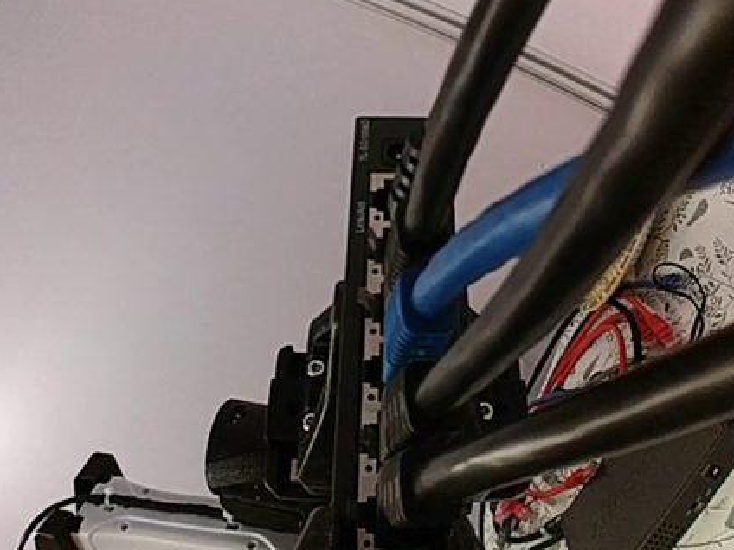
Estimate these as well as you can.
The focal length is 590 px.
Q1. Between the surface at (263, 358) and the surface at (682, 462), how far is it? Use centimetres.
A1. Roughly 51.4 centimetres

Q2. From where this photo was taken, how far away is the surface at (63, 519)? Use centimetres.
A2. Roughly 34.6 centimetres

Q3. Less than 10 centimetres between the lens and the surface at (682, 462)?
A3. No

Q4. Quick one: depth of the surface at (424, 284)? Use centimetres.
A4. Roughly 8.1 centimetres

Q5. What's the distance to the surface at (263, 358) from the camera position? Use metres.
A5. Roughly 0.717 metres

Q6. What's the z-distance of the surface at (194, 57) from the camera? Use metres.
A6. Roughly 0.724 metres

